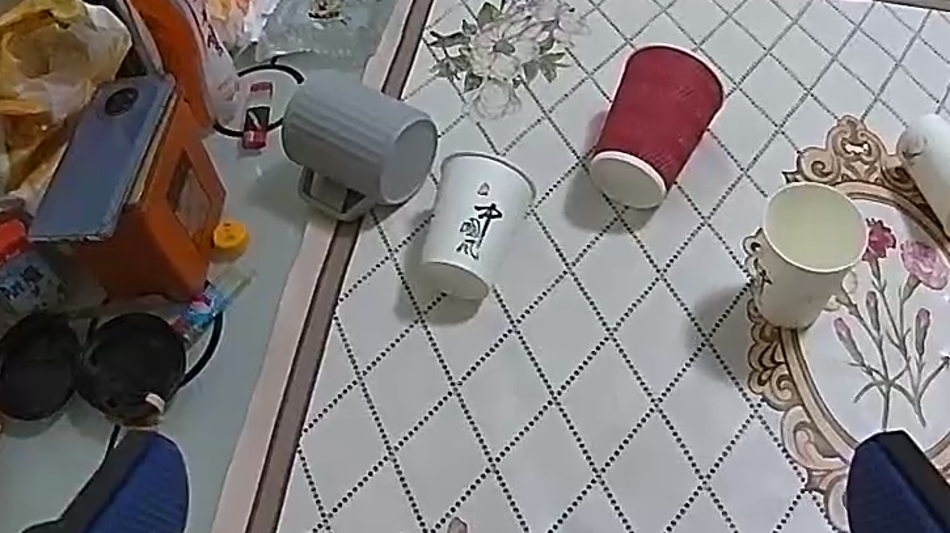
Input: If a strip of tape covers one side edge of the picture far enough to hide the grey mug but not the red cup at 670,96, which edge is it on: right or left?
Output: Left.
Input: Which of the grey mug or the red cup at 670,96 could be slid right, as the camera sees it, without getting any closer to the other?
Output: The red cup.
